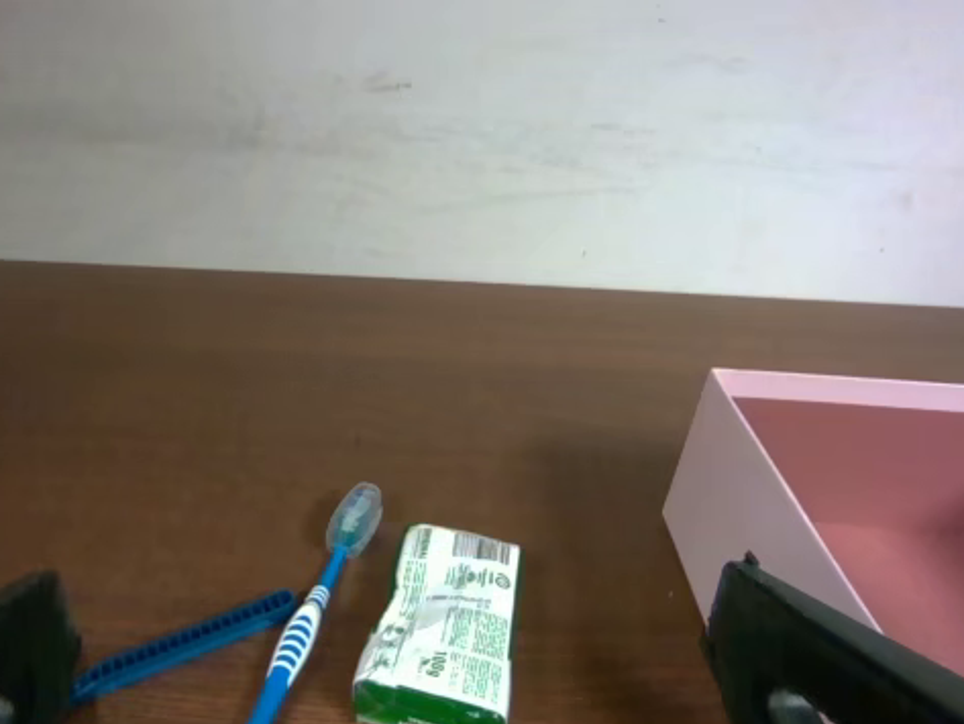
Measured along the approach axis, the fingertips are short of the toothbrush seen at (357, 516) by 19 cm.
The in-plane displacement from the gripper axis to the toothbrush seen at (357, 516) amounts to 2 cm to the left and 13 cm down.
